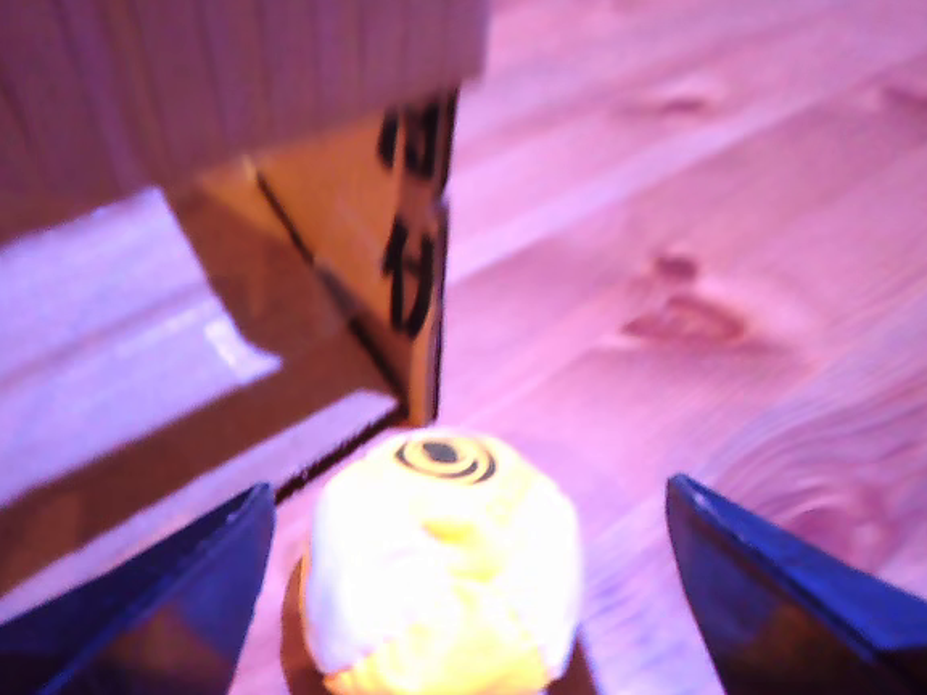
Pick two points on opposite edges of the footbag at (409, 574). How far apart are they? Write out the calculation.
Physical span ≈ 5.2 cm
Opposite edges: (303, 574), (581, 574)
Span in pixels = 581 − 303 = 278 px
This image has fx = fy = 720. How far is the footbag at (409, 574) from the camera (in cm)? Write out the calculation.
Distance = focal length × physical span ÷ span in pixels = 720 × 5.2 ÷ 278 = 13.5 cm
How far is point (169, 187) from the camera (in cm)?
9.7
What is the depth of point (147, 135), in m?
0.090
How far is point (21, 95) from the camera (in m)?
0.079
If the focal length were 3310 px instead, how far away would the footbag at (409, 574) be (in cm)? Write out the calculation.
Distance = focal length × physical span ÷ span in pixels = 3310 × 5.2 ÷ 278 = 61.9 cm
